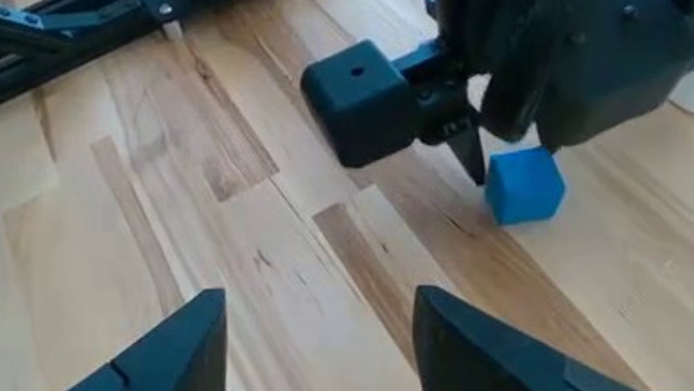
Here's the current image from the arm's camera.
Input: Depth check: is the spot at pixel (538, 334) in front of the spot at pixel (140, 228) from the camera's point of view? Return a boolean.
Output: True
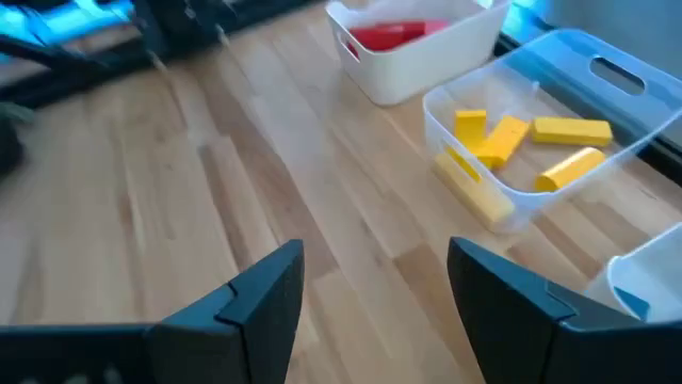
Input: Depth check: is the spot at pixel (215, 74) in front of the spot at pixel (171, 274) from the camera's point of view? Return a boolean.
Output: False
